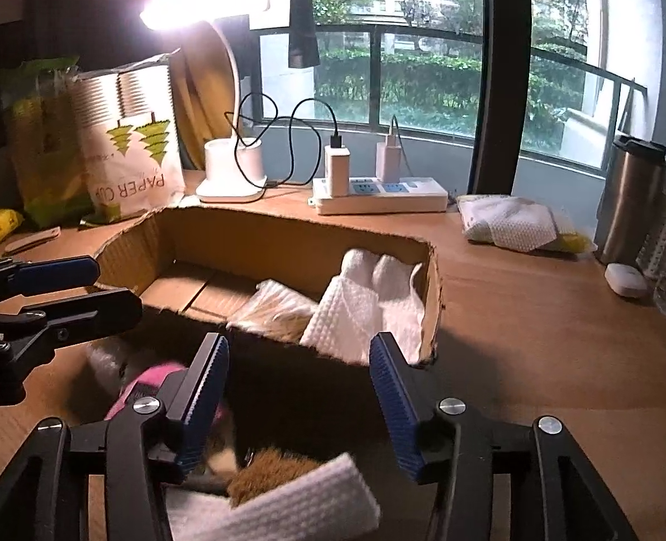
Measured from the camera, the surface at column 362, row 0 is 488mm away.
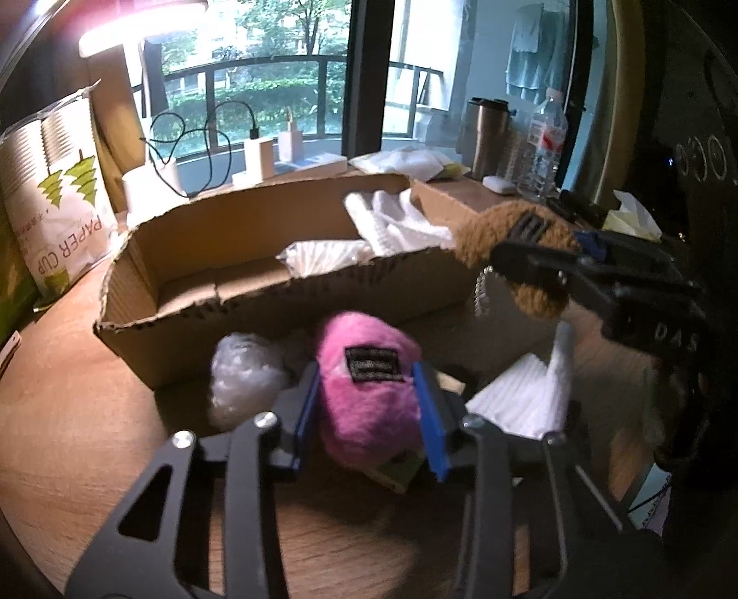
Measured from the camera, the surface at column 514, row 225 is 128mm away.
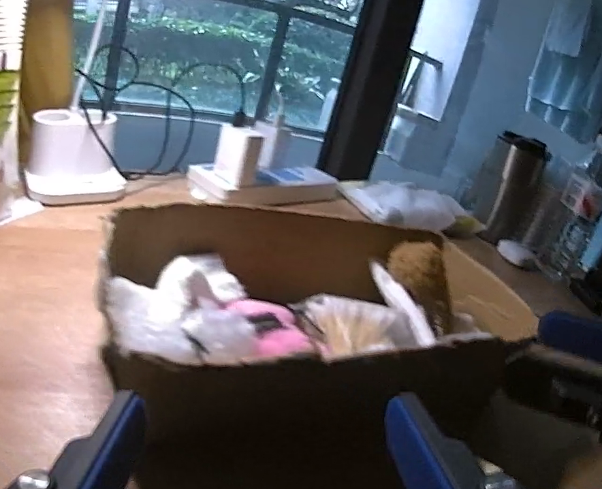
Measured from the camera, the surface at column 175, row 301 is 199mm away.
